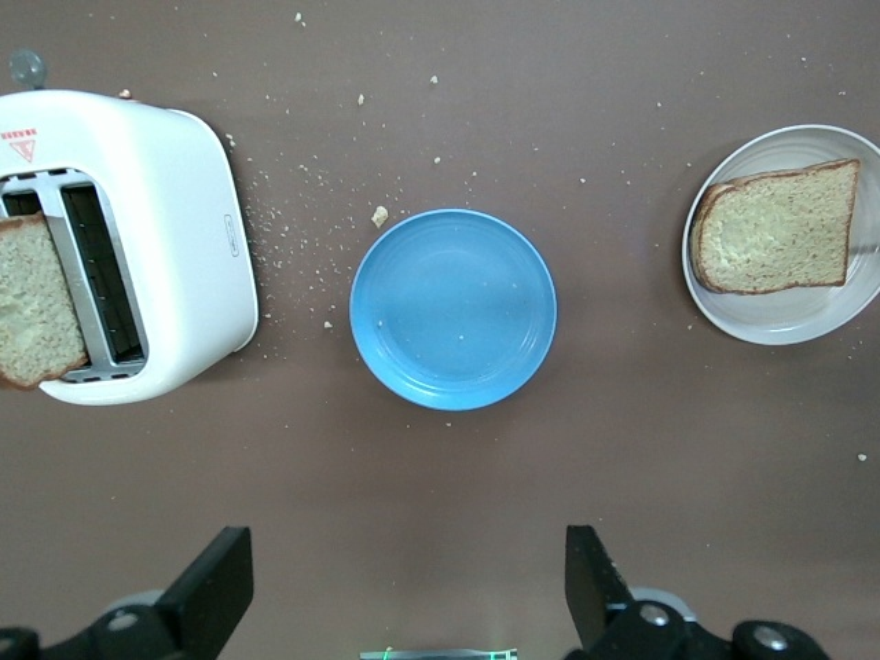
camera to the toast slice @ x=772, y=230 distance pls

~480 mm

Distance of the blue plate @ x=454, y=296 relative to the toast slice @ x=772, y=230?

~297 mm

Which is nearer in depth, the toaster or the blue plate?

the toaster

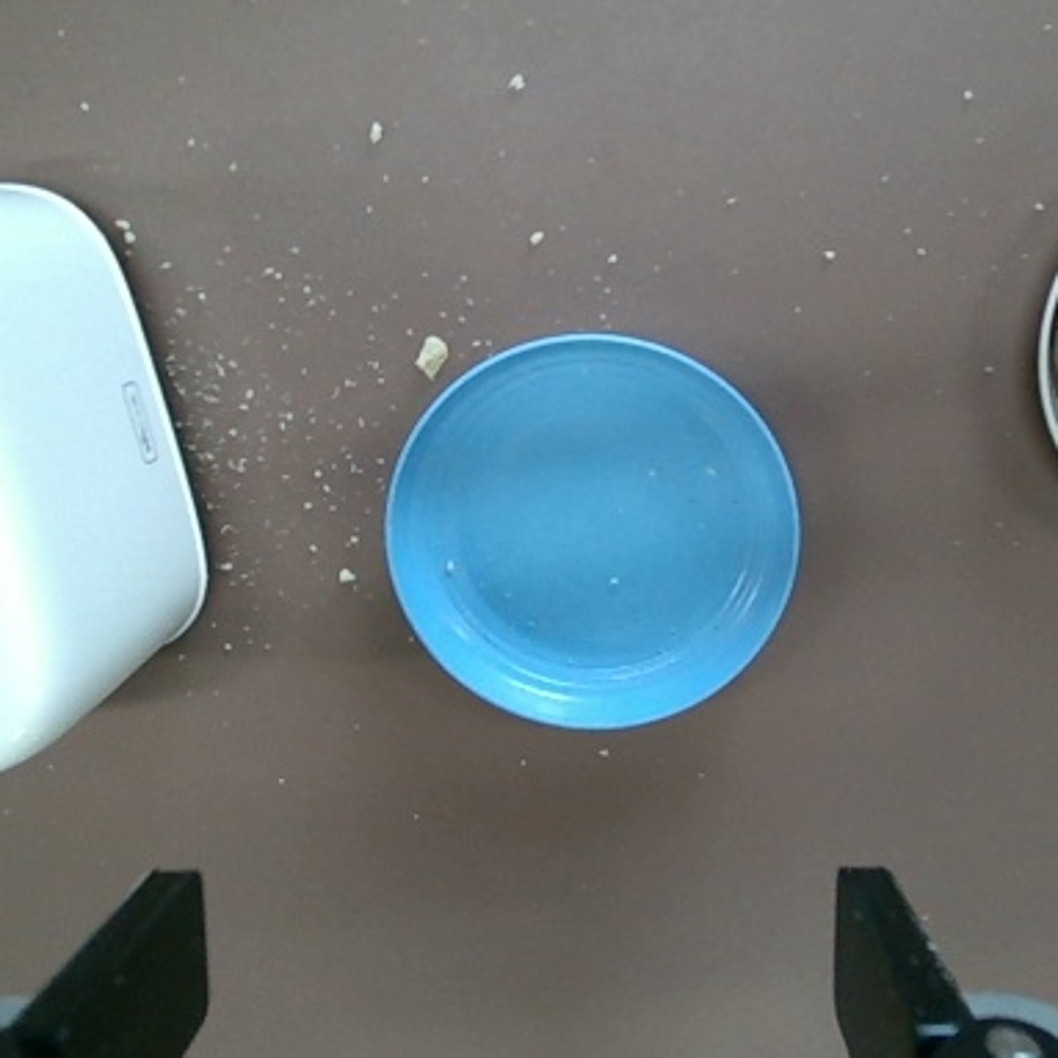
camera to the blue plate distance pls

~528 mm

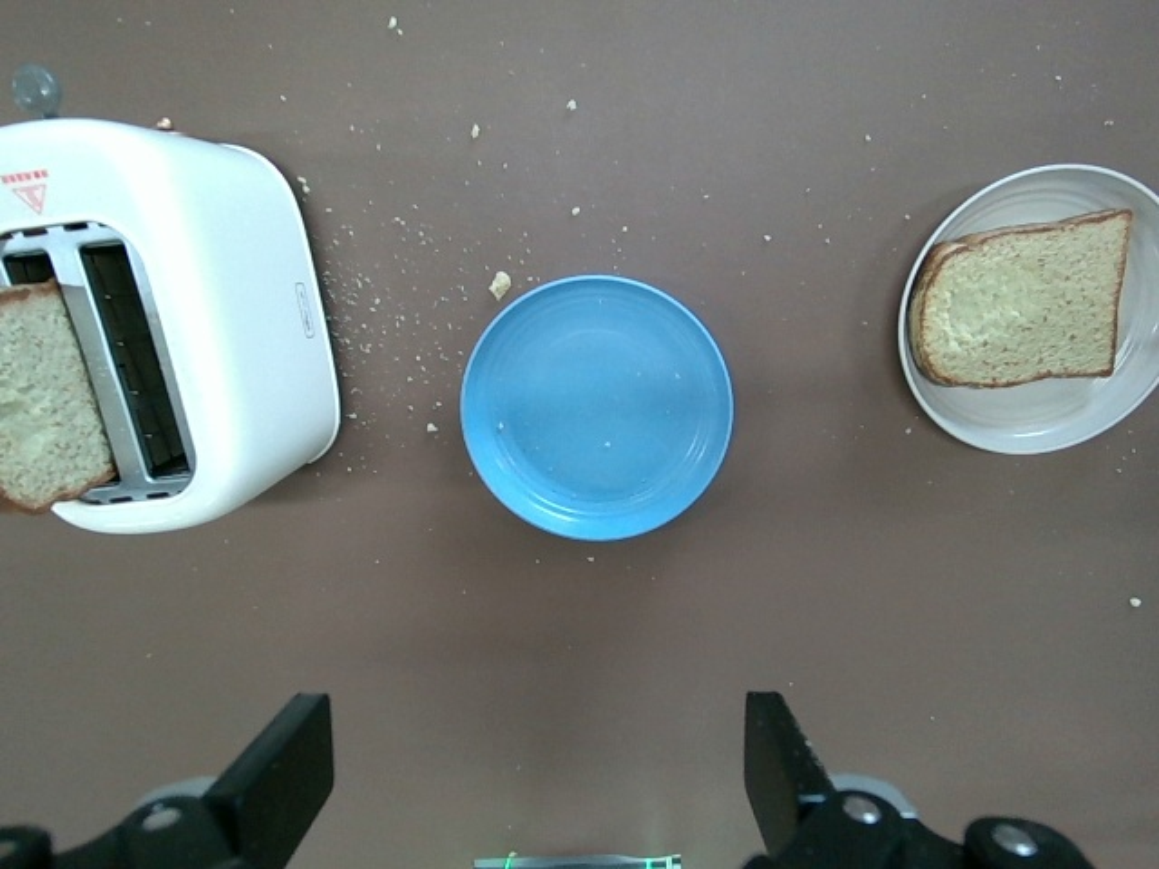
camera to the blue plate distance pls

~525 mm

